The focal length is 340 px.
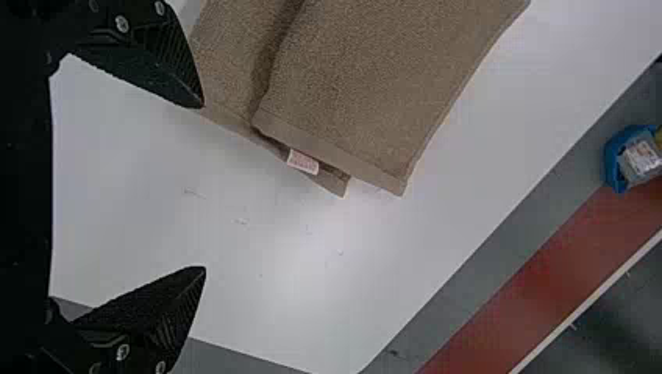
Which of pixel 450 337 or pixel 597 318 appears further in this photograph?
pixel 597 318

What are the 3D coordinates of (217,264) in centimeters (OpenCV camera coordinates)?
(-11.1, 7.4, 31.6)

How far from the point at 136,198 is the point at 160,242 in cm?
4.5

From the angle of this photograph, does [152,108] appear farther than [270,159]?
No

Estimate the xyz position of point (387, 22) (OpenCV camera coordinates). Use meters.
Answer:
(0.040, -0.125, 0.259)

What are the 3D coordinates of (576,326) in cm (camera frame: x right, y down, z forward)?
(174.5, 102.3, 243.2)

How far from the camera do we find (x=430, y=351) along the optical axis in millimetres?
1982

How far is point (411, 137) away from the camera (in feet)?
1.005

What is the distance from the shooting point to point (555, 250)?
1.952 m

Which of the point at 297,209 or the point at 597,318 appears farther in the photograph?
the point at 597,318

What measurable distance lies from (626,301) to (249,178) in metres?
3.288

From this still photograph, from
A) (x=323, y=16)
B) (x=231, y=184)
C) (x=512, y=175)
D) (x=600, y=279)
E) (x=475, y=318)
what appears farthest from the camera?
(x=600, y=279)

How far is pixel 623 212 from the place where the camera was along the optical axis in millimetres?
2008

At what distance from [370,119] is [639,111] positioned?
6.653 feet

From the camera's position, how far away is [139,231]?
27.9 cm

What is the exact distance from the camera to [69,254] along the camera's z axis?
0.268 metres

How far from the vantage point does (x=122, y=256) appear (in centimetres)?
28.3

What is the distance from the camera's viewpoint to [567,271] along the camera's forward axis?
6.869ft

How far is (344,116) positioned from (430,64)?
8.6 cm

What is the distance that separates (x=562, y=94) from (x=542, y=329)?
2521 millimetres

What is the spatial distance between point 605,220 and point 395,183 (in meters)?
2.278

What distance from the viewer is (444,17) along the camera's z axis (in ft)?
0.889

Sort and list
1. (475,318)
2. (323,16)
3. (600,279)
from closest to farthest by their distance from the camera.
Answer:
(323,16) → (475,318) → (600,279)
